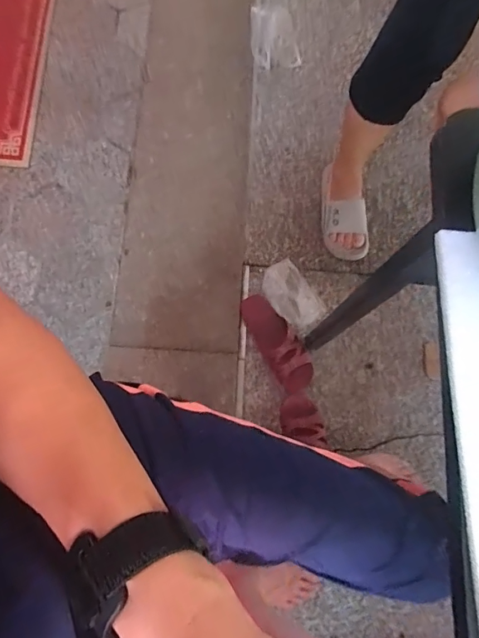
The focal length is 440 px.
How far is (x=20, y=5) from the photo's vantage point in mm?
1216

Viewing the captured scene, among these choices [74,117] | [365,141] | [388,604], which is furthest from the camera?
[74,117]

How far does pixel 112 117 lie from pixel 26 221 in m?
0.343

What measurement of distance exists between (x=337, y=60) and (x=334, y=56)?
0.054 ft

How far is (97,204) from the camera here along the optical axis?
3.523 ft

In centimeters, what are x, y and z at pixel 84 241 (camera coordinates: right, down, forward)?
(-36.6, -18.4, 104.6)

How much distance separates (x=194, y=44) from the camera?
119.4cm

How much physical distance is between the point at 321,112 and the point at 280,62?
18.8 centimetres

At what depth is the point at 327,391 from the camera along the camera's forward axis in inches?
40.25

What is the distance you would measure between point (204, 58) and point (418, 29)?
619mm

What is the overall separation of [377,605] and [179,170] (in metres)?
1.078

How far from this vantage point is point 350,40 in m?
1.264

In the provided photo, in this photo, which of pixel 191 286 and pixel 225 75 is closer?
pixel 191 286

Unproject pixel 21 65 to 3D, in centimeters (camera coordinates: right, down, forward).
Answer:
(-58.2, -67.7, 118.1)

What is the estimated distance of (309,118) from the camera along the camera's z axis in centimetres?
120.2

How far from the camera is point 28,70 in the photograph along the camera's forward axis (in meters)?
1.177

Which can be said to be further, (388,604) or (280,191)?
(280,191)

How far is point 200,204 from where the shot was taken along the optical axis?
1091mm

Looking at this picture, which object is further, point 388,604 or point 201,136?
point 201,136

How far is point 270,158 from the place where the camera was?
45.57 inches

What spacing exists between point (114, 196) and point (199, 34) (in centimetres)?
52.8

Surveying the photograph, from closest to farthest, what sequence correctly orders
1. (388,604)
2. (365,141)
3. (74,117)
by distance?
1. (388,604)
2. (365,141)
3. (74,117)

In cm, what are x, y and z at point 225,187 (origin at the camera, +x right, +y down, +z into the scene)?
(-3.4, -33.0, 111.1)
